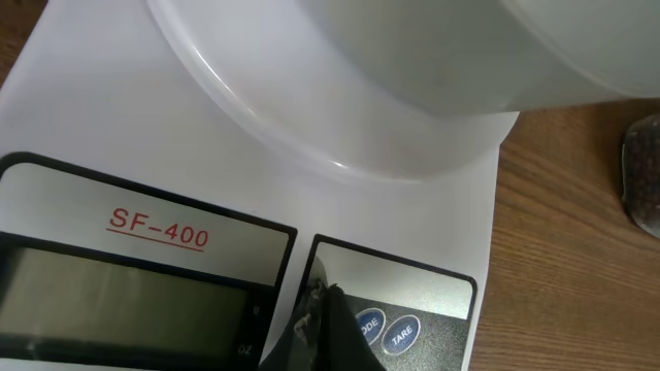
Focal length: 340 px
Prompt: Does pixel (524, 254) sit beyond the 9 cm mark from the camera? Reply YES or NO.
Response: YES

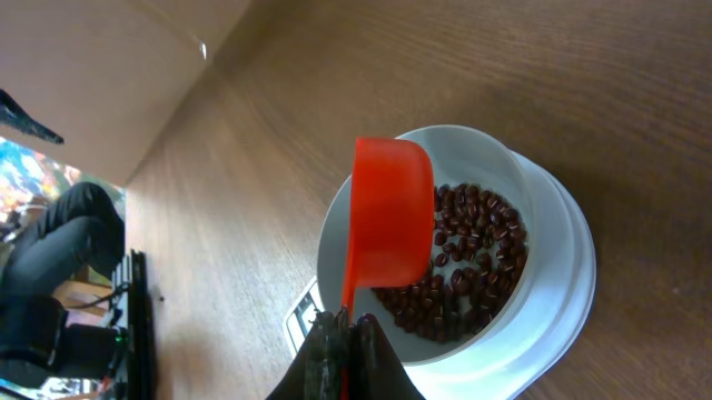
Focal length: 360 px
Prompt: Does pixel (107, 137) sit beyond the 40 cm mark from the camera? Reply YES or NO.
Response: YES

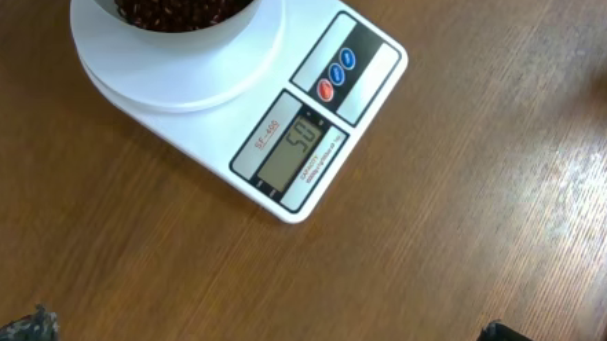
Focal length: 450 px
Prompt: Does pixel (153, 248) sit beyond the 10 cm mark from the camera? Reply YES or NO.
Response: YES

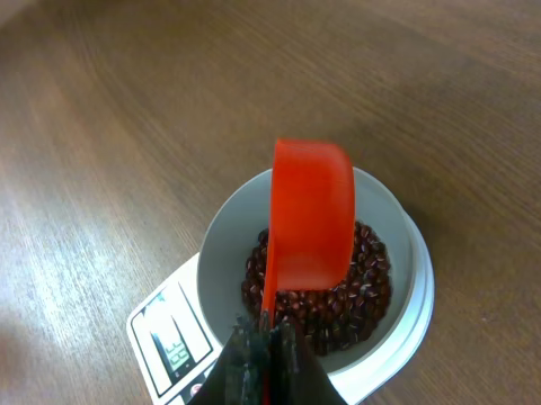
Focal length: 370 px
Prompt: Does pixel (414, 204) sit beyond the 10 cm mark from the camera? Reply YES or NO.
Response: YES

